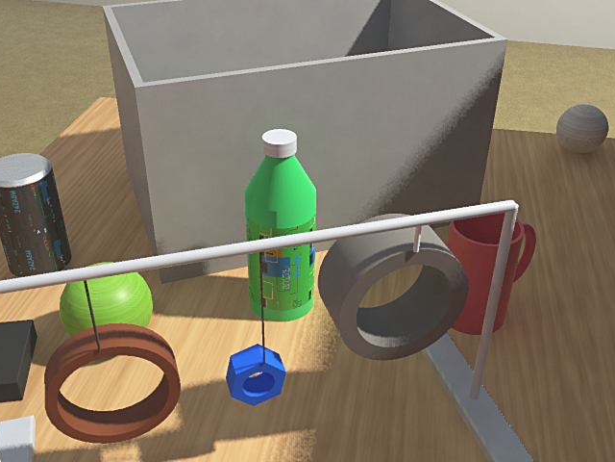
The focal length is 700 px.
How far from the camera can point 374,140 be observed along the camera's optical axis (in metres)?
0.73

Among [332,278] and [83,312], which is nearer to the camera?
[332,278]

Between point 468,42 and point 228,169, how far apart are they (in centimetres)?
27.5

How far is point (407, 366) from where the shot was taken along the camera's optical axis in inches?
25.29

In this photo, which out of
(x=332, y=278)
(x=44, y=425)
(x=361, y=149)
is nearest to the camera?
(x=332, y=278)

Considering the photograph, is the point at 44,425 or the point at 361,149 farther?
the point at 361,149

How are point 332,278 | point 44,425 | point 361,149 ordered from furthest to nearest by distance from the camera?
point 361,149
point 44,425
point 332,278

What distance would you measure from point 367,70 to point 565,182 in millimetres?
376

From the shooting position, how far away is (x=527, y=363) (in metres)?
0.65

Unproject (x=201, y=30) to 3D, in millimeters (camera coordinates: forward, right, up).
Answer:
(864, -131, 248)

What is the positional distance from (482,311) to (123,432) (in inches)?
13.53

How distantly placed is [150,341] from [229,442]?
13.8 cm

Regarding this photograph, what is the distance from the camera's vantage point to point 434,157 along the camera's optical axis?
0.77 m

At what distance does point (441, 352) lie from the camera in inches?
25.21

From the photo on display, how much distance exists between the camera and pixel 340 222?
77.7 cm

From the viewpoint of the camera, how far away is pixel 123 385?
0.62 metres

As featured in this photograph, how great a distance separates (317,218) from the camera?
2.503 ft

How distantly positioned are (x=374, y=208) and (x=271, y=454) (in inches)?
12.57

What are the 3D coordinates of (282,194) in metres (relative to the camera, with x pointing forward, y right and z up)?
(0.617, -0.022, 0.032)

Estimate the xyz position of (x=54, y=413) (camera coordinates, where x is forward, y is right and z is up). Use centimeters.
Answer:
(47.3, -17.3, -12.4)

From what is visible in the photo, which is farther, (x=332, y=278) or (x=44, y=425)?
(x=44, y=425)

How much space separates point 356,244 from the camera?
1.665ft

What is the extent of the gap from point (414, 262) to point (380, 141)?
269 mm
